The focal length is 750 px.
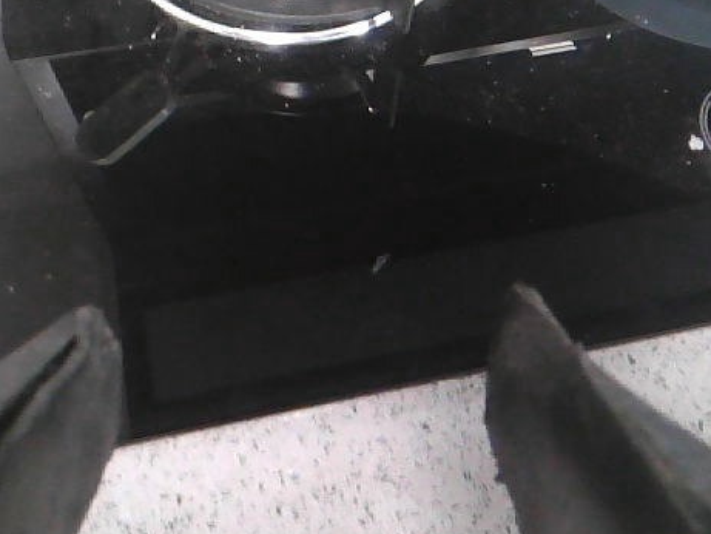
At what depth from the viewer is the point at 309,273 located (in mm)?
283

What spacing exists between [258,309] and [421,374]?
6.3 centimetres

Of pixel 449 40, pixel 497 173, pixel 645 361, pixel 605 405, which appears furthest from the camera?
pixel 449 40

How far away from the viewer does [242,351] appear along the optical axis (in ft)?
0.89

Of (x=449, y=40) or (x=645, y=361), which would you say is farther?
(x=449, y=40)

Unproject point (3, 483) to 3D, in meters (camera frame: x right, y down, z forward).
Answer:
(-0.036, 0.022, 0.079)

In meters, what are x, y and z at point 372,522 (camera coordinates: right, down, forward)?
(0.005, 0.082, 0.254)

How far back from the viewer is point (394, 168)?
0.30 metres

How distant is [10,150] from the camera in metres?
0.30

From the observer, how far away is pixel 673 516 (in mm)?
75

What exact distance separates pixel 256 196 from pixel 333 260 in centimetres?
4.0

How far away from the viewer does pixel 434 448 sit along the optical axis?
264mm

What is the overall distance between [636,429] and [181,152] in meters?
0.25

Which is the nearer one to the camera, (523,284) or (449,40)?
(523,284)

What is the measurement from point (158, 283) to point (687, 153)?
0.711 ft

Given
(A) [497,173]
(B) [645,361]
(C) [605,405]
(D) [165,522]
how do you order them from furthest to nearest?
(A) [497,173] → (B) [645,361] → (D) [165,522] → (C) [605,405]

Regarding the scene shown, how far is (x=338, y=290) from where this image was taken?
0.28 meters

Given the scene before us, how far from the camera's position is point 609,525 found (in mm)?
86

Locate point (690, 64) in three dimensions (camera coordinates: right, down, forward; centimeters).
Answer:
(14.5, -8.8, 33.1)

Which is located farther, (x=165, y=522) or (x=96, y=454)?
(x=165, y=522)

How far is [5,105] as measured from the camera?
30.7 cm

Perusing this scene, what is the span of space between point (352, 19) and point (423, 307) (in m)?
0.13
